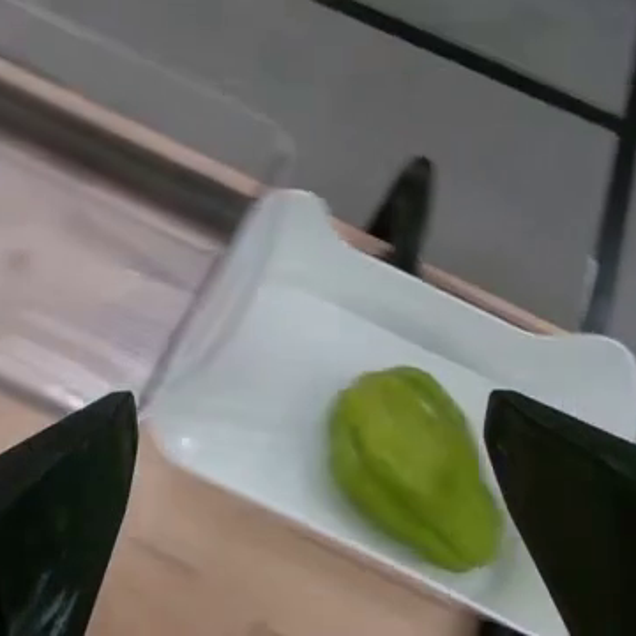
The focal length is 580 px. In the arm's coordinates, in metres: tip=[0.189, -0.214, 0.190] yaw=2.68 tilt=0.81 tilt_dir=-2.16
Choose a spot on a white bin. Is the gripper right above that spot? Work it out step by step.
White bin: at (271, 370)
Going straight down, the gripper lands at: (226, 526)
Gap right in the image ≈ 0.022 m
Gap up in the image ≈ 0.082 m
Image right, in the arm's axes = (cos(yaw), sin(yaw)) = (cos(2.68), sin(2.68)) = (-0.895, 0.445)
Image up, in the arm's axes = (-sin(yaw), cos(yaw)) = (-0.445, -0.895)
Move = gap right · image right + gap up · image up = 0.022 · (-0.895, 0.445) + 0.082 · (-0.445, -0.895) = (-0.056, -0.064) m
Goal = tip + move = (0.189, -0.214) + (-0.056, -0.064) = (0.133, -0.278) m
Length of the move = √((-0.056)² + (-0.064)²) = 0.085 m
Lined up (within 0.02 m)? 0.085 ≥ 0.02, so no
